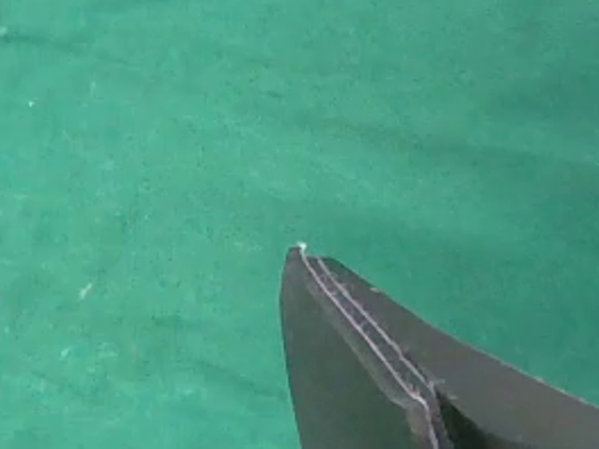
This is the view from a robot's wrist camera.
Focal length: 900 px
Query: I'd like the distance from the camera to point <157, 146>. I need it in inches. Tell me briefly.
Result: 9.9 in or so.
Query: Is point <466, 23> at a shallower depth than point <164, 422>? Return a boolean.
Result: True
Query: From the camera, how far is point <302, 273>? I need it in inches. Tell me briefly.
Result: Somewhere near 5.5 in.
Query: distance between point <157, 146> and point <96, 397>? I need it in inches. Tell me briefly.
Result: Close to 3.3 in.
